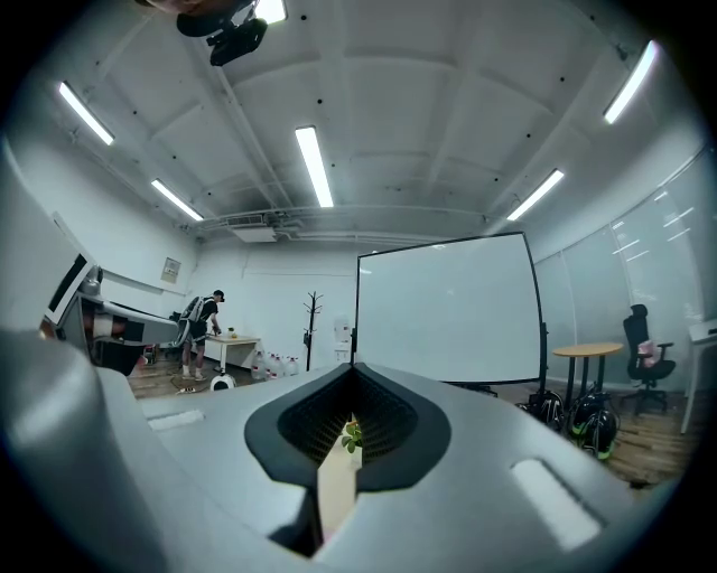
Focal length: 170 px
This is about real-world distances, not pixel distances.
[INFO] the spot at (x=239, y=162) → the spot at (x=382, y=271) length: 2.91 metres
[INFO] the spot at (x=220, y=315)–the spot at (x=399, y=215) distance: 4.54 metres
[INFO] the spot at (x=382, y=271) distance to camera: 1.21 metres
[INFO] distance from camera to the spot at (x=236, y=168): 2.18 metres
